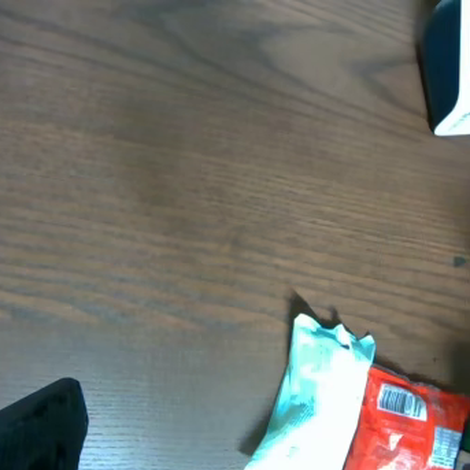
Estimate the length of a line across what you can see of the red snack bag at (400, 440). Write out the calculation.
Actual size ≈ 8.7 cm
Edge pixels: (357, 429), (455, 456)
Size in pixels = √((455 − 357)² + (456 − 429)²) = 102 px
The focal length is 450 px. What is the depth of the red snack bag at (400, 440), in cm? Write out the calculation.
Depth = focal length × actual size / size in pixels = 450 × 8.7 / 102 = 38.4 cm
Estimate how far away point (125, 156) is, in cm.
34.8
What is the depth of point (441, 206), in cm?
43.5
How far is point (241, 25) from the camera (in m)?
0.395
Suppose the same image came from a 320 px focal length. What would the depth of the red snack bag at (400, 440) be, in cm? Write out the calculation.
Depth = focal length × actual size / size in pixels = 320 × 8.7 / 102 = 27.3 cm
